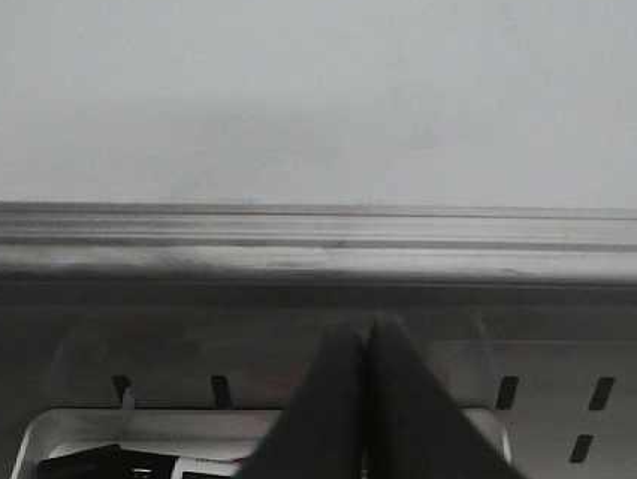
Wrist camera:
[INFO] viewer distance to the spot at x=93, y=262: 20 cm.
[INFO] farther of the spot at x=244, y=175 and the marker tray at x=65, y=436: The marker tray at x=65, y=436.
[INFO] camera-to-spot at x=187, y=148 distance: 20 cm.
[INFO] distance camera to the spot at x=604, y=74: 19 cm.
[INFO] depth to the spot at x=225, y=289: 20 cm.
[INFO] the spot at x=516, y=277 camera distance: 19 cm.
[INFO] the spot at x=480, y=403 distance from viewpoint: 32 cm.
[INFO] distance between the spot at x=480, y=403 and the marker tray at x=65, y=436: 18 cm.
